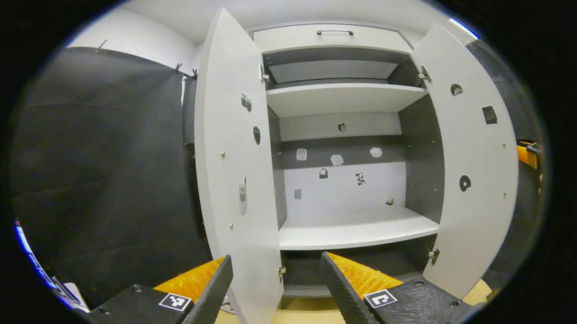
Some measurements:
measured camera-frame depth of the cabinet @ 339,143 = 0.645 m.
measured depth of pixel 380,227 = 0.434 m.
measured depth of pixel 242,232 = 0.219 m.
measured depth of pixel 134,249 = 0.491 m.
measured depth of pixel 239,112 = 0.256 m.
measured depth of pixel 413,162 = 0.542 m.
